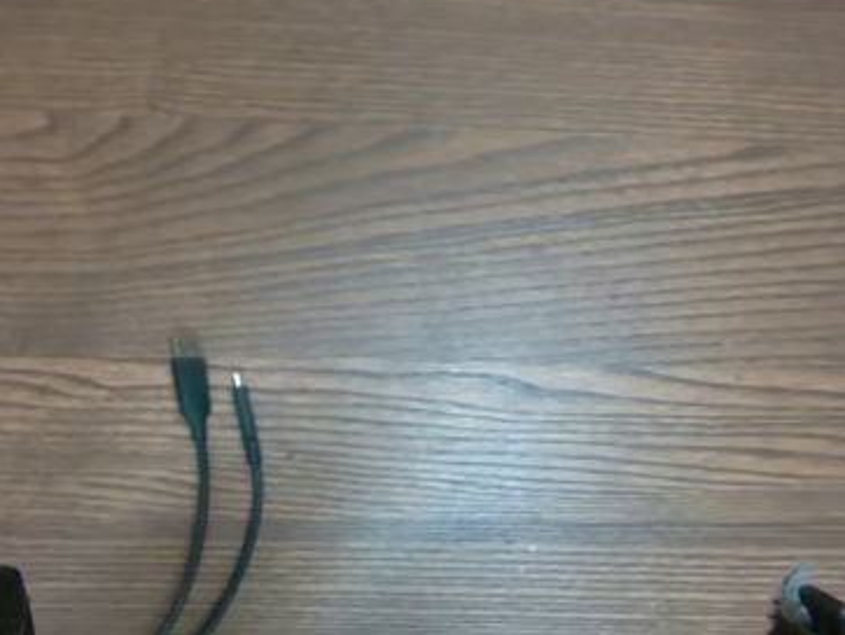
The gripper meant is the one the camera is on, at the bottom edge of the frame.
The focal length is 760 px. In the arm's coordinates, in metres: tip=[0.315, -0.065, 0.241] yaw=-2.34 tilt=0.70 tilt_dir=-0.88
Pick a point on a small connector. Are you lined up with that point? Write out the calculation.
Small connector: pixel (187, 363)
Going straight down, the gripper lands at: (354, 557)
Gap right in the picture ≈ -0.079 m
Gap up in the picture ≈ 0.085 m
Picture right, in the arm's axes = (cos(yaw), sin(yaw)) = (cos(-2.34), sin(-2.34)) = (-0.696, -0.718)
Picture up, in the arm's axes = (-sin(yaw), cos(yaw)) = (0.718, -0.696)
Move = gap right × picture right + gap up × picture up = -0.079 × (-0.696, -0.718) + 0.085 × (0.718, -0.696) = (0.116, -0.002) m
New position = tip + move = (0.315, -0.065) + (0.116, -0.002) = (0.431, -0.067) m
Distance to move = √(0.116² + (-0.002)²) = 0.116 m
Lined up (within 0.02 m)? 0.116 ≥ 0.02, so no
